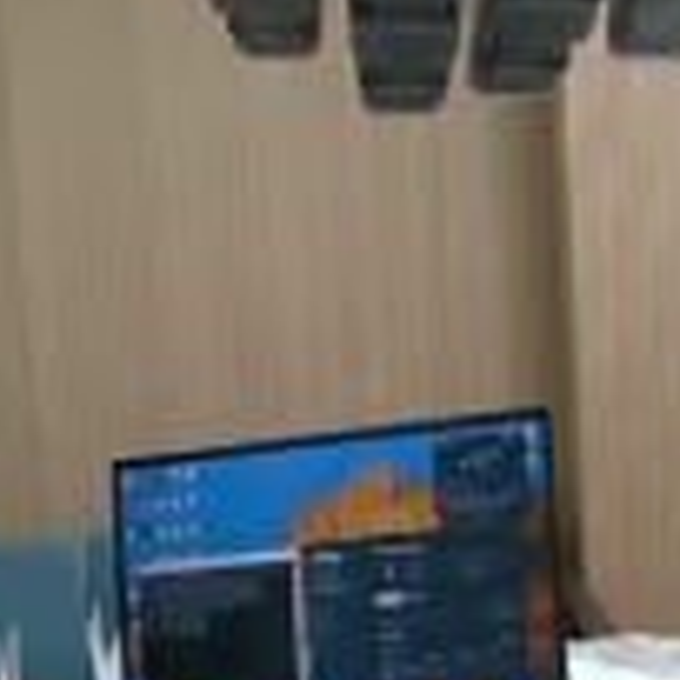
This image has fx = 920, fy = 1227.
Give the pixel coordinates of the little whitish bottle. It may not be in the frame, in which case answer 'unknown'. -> unknown
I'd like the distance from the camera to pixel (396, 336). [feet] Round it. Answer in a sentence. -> In this image, the depth of pixel (396, 336) is roughly 9 ft.
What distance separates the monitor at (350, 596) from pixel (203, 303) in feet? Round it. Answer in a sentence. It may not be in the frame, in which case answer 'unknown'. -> The 3D distance between the monitor at (350, 596) and pixel (203, 303) comes to 6 ft.
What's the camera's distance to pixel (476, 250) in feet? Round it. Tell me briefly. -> Pixel (476, 250) sits 9 ft from the camera.
